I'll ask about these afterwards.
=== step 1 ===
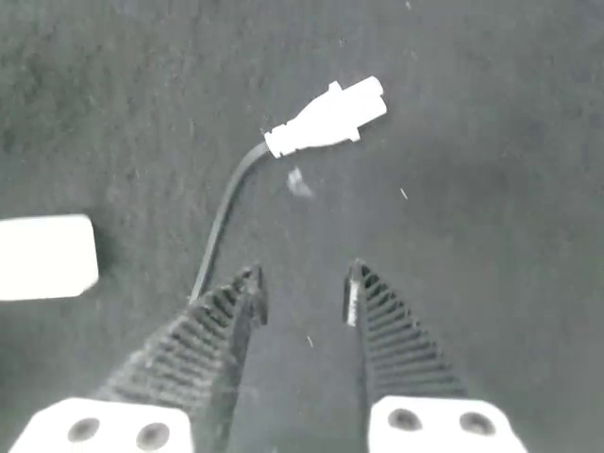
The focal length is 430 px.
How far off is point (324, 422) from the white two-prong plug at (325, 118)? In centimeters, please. approx. 15 cm
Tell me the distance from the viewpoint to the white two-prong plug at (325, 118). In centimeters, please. approx. 19 cm
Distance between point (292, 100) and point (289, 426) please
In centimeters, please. approx. 16 cm
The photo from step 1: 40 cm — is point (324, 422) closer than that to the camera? yes
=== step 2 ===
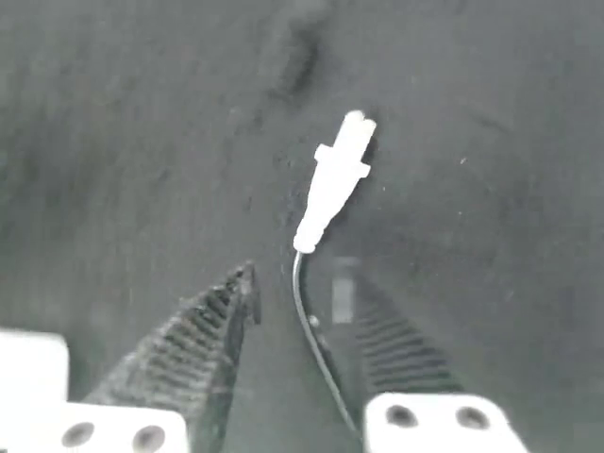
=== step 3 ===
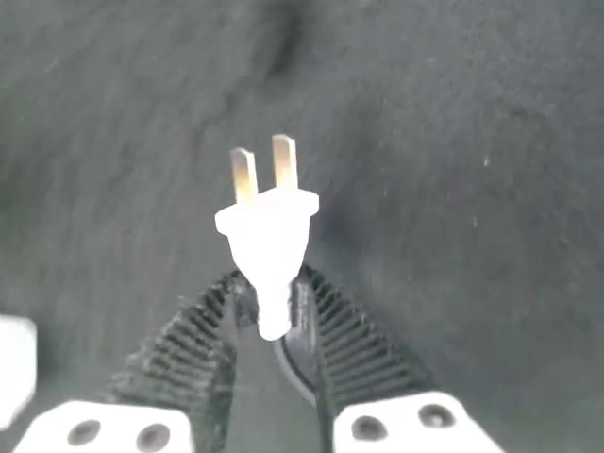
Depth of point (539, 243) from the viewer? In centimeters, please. approx. 15 cm
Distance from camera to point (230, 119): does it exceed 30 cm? no
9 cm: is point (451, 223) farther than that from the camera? yes
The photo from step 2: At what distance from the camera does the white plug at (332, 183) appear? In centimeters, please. approx. 16 cm
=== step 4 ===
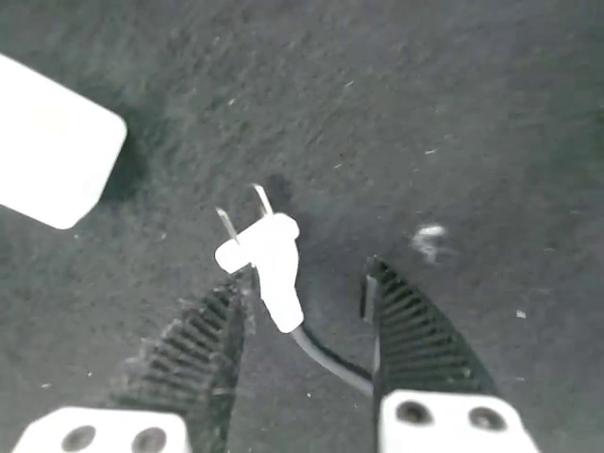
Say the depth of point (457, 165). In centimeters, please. approx. 13 cm
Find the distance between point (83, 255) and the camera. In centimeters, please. approx. 14 cm
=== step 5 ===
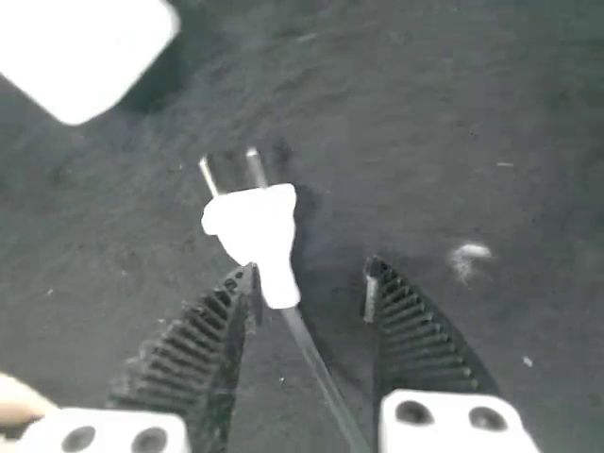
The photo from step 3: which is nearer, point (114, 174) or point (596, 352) point (114, 174)
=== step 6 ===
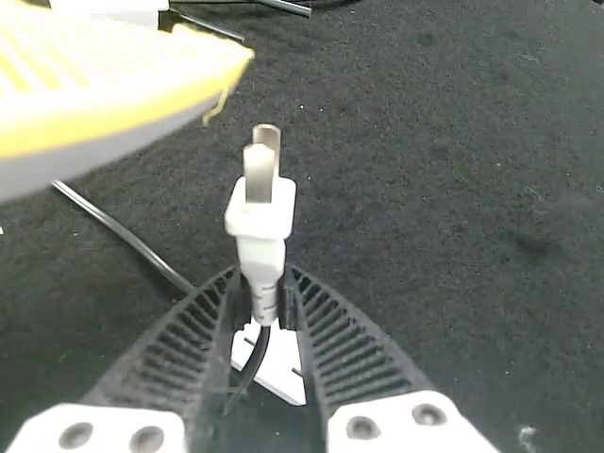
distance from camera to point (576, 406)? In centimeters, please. approx. 20 cm
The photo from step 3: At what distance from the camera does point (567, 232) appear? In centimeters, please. approx. 15 cm
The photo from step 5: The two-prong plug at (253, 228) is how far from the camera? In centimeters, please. approx. 11 cm
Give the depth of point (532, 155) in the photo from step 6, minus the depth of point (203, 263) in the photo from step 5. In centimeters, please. 13 cm
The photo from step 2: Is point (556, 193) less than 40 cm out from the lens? yes
